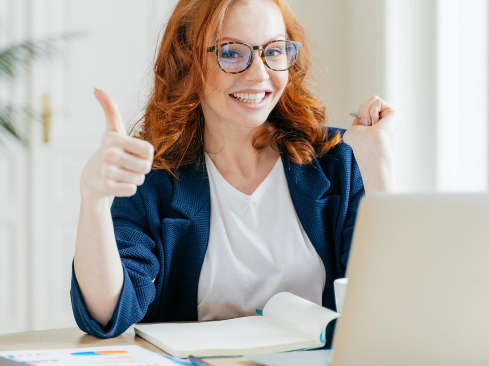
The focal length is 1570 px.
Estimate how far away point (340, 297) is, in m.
2.007
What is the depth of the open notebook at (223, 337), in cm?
203.5
